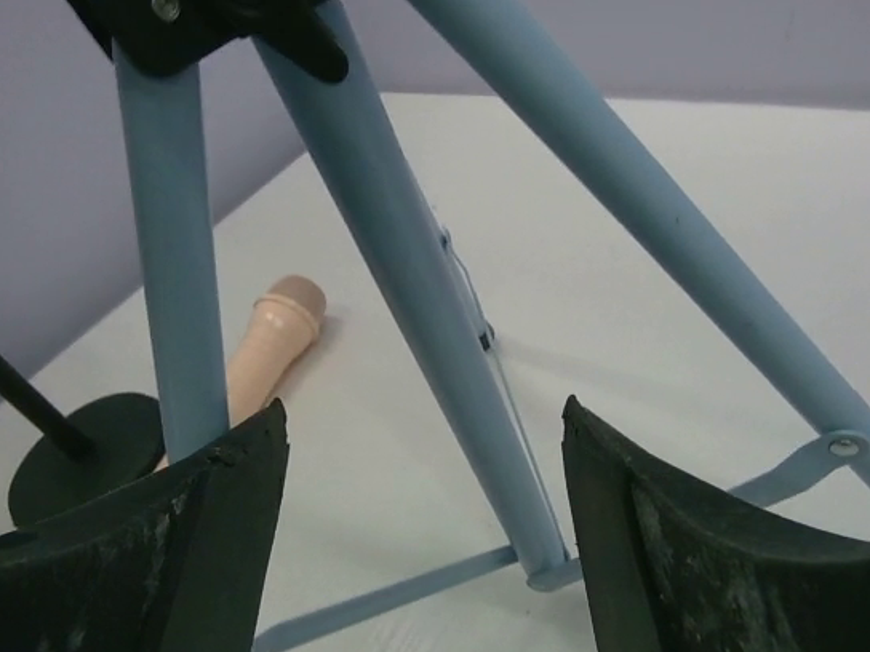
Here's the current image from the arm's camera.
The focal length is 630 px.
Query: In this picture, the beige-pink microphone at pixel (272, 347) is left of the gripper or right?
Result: left
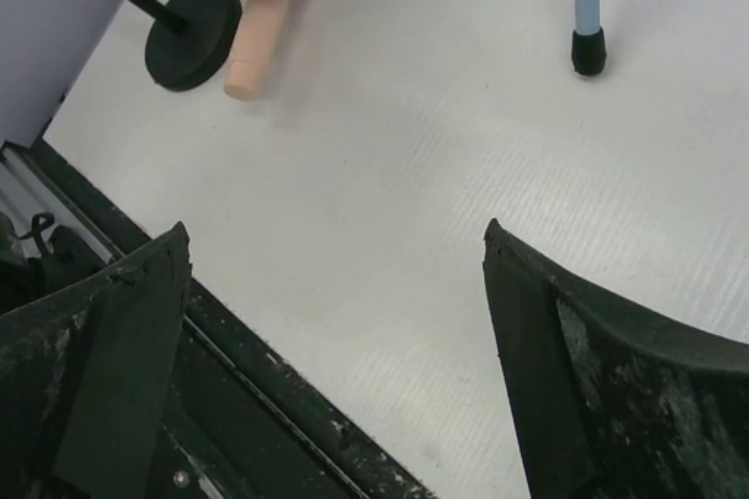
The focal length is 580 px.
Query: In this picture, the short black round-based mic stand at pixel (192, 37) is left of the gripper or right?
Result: left
